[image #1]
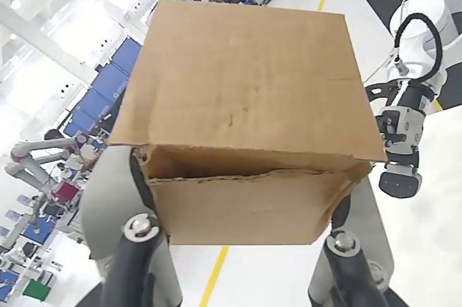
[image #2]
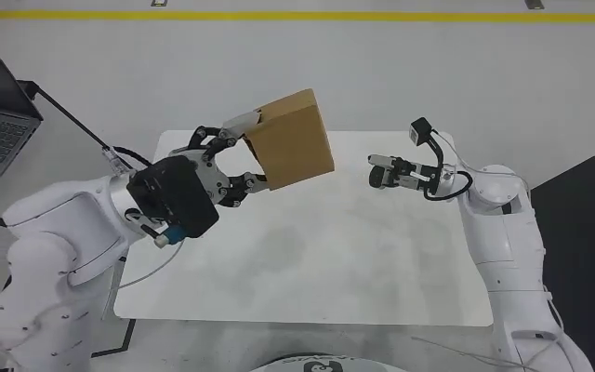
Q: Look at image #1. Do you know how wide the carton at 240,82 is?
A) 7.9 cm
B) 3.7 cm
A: A)
